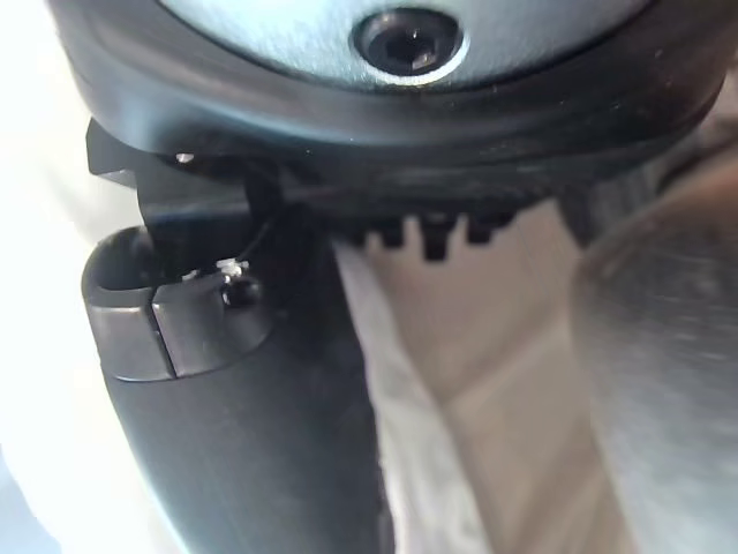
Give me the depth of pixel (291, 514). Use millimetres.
Around 62 mm.
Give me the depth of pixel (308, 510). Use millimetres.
Around 64 mm.
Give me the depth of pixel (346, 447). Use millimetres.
Around 69 mm.
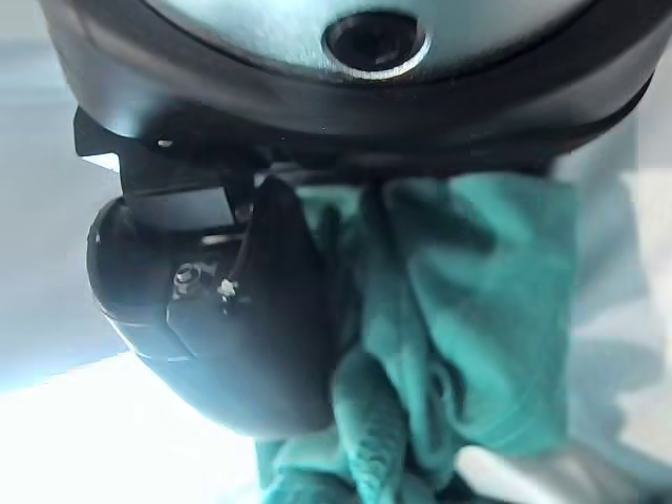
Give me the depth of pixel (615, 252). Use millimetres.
Around 82 mm.
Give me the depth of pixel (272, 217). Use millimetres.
Around 62 mm.
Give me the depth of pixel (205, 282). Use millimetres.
Around 56 mm.
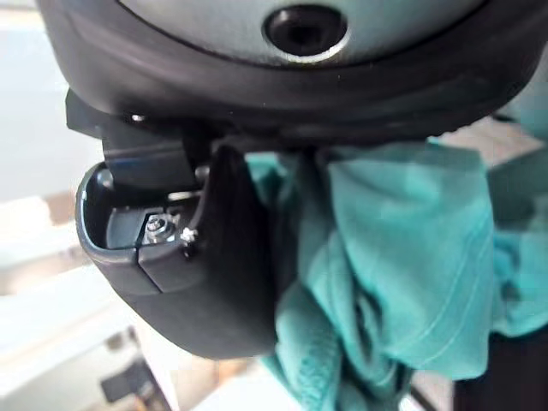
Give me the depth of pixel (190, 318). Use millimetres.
Around 69 mm.
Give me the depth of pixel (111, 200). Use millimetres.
Around 66 mm.
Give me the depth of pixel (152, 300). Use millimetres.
Around 64 mm.
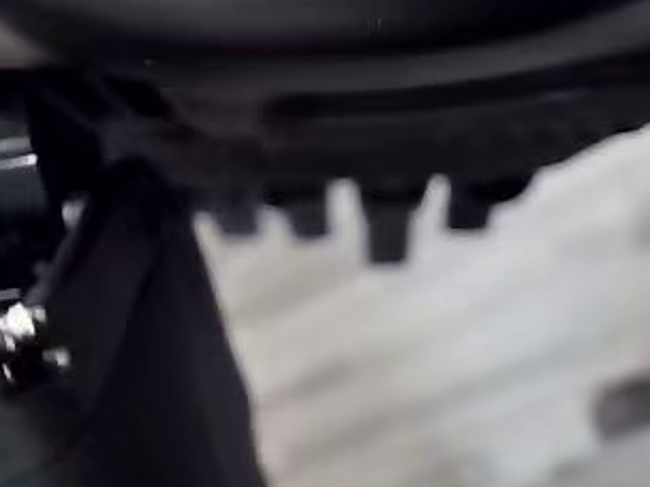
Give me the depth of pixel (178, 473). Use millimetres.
Around 64 mm.
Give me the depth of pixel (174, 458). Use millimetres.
Around 64 mm.
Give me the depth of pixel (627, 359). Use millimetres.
Around 555 mm.
